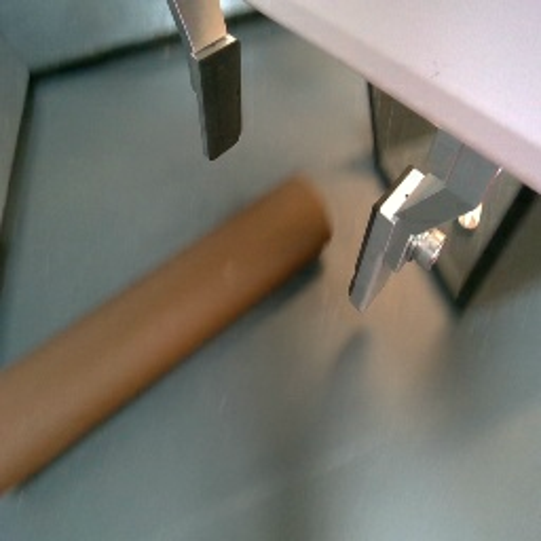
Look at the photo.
Input: Need depth of point (91, 146) from the camera. Give it in centimetres.
Output: Around 21.2cm
Input: From the camera, how far is point (400, 501) in centimetres?
Output: Around 11.6cm
Input: depth of point (303, 277)
Give it in centimetres.
Output: Around 16.0cm
Input: Find which of point (484, 476) and point (53, 60) lies farther from the camera.
Output: Point (53, 60)
